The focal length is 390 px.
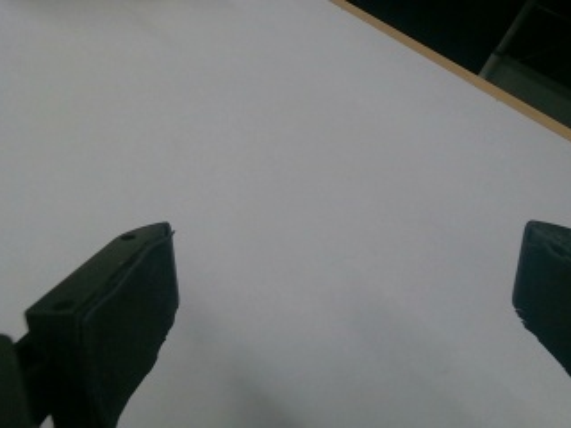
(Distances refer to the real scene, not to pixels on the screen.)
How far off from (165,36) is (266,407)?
0.265m

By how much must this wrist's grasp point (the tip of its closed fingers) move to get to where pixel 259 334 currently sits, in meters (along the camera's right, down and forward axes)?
(-0.026, 0.039, 0.036)

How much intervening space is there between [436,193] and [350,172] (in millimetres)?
57

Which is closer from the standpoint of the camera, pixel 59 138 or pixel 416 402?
pixel 416 402

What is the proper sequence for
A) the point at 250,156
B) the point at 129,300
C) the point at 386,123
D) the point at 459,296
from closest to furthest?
the point at 129,300 < the point at 459,296 < the point at 250,156 < the point at 386,123

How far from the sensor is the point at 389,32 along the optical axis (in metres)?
0.478

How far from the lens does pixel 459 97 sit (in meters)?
0.354

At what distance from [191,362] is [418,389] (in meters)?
0.086

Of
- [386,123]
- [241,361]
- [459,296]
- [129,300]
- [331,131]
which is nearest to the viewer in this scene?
[129,300]

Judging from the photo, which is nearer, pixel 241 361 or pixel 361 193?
pixel 241 361

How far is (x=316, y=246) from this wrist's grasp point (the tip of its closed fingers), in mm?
74

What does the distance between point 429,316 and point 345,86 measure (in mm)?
202

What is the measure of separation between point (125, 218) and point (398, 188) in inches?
5.97

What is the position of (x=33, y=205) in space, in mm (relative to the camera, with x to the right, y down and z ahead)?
(-102, -3, 163)

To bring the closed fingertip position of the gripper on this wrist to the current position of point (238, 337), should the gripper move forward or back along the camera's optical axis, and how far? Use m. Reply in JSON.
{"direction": "forward", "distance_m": 0.034}

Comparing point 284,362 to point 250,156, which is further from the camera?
point 250,156

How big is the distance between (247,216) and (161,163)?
5.3 cm

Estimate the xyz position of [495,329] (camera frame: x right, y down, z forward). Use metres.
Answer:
(0.099, 0.054, 0.176)

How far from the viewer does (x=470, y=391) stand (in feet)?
0.497

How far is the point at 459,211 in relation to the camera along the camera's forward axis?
23.2cm

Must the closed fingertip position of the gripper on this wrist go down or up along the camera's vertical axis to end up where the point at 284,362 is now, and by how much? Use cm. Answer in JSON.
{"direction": "down", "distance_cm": 4.8}

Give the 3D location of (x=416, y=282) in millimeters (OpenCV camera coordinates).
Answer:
(64, 33, 184)

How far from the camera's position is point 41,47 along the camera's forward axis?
24.1cm

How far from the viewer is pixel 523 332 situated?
17.8 centimetres

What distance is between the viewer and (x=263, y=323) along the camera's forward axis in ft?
0.496

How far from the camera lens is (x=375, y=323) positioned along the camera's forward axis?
0.535ft

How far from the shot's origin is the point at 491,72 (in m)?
1.514
